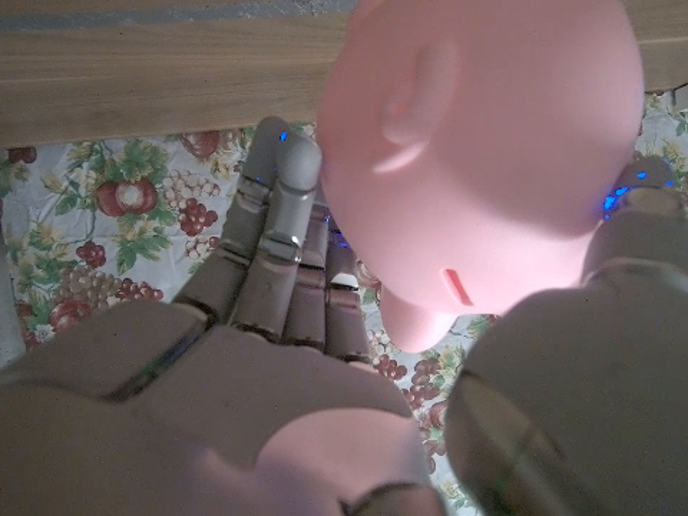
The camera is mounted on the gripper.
From where the picture was taken, the spot at pixel x=88, y=121 is about 0.452 m away.
In this image, the depth of the spot at pixel x=248, y=72 is roughly 0.394 m.
The z-distance from the camera to the spot at pixel x=6, y=318 is 0.533 m.
